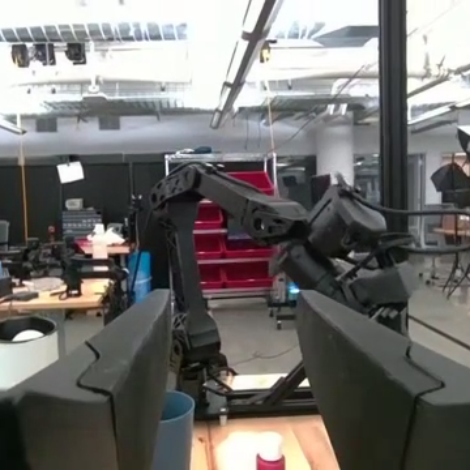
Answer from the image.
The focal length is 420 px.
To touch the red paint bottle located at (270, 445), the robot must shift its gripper 74 mm right, 338 mm down and 281 mm forward.
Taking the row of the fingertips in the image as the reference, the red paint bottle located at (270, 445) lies below it.
